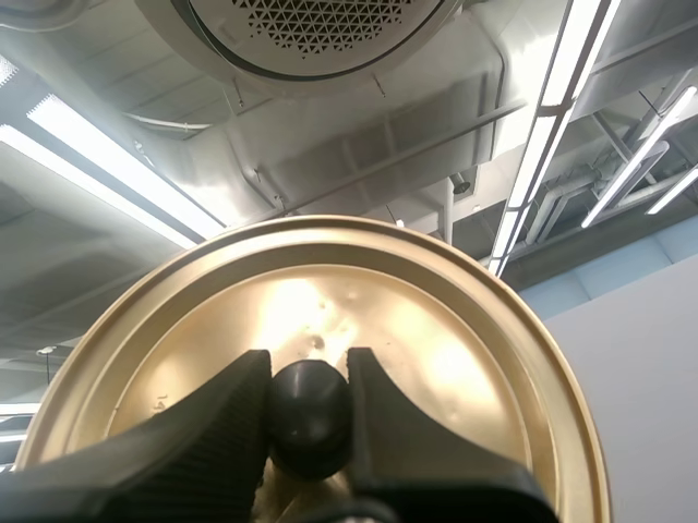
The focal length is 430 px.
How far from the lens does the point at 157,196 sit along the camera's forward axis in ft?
5.59

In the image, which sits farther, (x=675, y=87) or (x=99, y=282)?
(x=675, y=87)

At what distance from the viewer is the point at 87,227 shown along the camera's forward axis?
2050 mm

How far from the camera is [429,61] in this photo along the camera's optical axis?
1.98m

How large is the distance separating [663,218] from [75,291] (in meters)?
6.65

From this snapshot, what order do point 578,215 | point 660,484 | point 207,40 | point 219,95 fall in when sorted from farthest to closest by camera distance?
point 578,215
point 219,95
point 207,40
point 660,484

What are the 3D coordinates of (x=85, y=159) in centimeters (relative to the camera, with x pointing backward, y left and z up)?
(-140.5, 90.7, 33.8)

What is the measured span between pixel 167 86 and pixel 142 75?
0.15m

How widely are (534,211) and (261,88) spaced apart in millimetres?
4197

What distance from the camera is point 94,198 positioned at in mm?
1784

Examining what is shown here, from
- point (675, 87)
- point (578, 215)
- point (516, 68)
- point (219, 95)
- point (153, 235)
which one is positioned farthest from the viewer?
point (578, 215)

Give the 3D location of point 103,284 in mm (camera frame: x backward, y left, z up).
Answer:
(-2440, 1472, -143)

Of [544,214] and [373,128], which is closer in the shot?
[373,128]

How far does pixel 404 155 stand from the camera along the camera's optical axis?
7.620 feet

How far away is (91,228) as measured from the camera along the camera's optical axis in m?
2.07

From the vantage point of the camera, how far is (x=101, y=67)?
7.517 ft

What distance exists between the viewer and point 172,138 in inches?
86.41

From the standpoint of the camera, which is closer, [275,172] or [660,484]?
[660,484]

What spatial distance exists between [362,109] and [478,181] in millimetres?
2383

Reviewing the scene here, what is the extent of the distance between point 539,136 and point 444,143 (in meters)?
0.54

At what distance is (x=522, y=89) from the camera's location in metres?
2.17

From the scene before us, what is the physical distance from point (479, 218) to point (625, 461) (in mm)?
4625

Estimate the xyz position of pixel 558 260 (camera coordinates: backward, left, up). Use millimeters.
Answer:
(-5720, -2736, -8)
